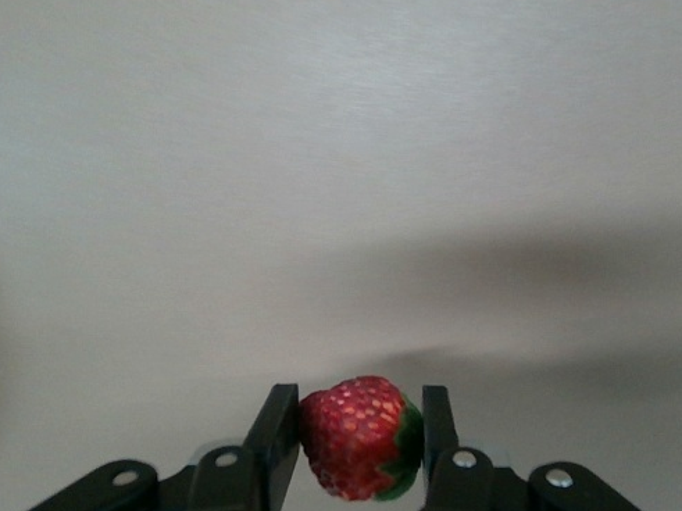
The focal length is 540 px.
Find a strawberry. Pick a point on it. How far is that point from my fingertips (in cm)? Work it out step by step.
Where the fingertips would meet: pixel (358, 416), depth ≈ 16.4 cm
Strawberry: pixel (356, 440), depth ≈ 13.5 cm
Forward = object depth - fingertip depth = 13.5 - 16.4 = -2.9 cm
Right of the fingertips ≈ 0.1 cm
Down from the fingertips ≈ -0.5 cm
Total distance = sqrt(forward^2 + right^2 + down^2) = sqrt((-2.9)^2 + 0.1^2 + (-0.5)^2) = 2.9 cm
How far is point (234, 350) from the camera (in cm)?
22.1
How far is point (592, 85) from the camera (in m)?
0.19
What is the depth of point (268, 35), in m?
0.21
